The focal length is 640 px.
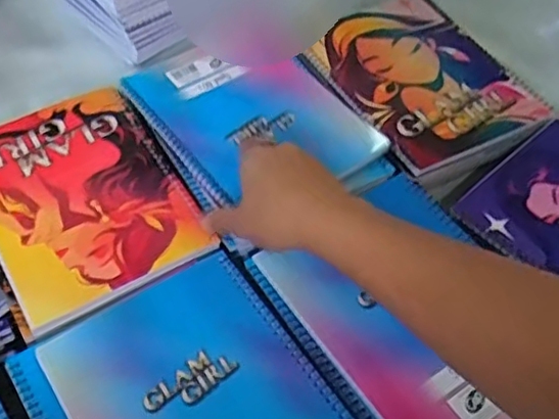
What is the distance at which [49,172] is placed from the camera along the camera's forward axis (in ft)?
1.674

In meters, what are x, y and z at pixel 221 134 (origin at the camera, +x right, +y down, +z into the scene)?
(-0.049, -0.063, 0.538)

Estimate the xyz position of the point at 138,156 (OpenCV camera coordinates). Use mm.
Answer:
(-117, -43, 528)

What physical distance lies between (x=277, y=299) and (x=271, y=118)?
0.172 meters

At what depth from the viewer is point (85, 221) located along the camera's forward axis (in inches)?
19.07

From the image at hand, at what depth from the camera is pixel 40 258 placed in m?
0.461

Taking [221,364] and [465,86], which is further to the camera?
[465,86]

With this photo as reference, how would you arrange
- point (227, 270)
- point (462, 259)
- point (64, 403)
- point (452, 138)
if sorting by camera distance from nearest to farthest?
point (462, 259), point (64, 403), point (227, 270), point (452, 138)

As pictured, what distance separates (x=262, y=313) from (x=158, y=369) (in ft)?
0.263

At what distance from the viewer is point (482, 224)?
1.673ft

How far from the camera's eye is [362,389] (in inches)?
16.42

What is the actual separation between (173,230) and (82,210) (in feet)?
0.241

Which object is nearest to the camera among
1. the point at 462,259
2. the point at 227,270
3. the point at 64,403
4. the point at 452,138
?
the point at 462,259

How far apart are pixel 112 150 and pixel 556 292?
35.8cm

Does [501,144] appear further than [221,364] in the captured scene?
Yes

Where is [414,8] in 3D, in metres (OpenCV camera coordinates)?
(0.134, -0.200, 0.652)

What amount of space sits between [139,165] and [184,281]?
0.118 meters

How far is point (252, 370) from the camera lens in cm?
42.1

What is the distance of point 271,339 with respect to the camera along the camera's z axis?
435 millimetres

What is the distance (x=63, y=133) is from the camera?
1.757 feet

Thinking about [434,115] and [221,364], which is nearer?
[221,364]

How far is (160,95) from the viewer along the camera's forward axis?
22.11 inches

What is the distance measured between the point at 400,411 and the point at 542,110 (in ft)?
1.003
